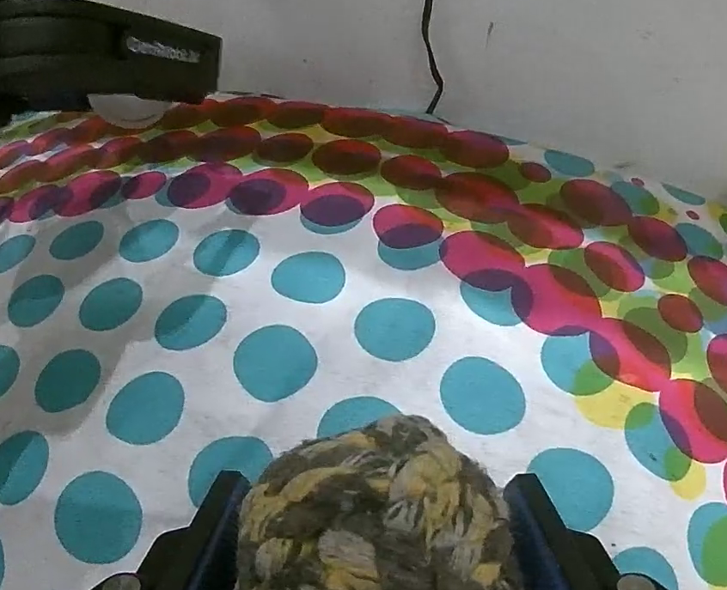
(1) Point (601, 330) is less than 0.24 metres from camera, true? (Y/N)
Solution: Y
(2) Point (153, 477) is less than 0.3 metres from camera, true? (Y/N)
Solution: Y
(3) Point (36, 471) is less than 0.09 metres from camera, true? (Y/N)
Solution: N
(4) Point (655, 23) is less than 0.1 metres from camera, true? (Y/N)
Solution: N
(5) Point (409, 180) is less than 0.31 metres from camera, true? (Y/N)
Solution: Y
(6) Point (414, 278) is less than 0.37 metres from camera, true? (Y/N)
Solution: Y
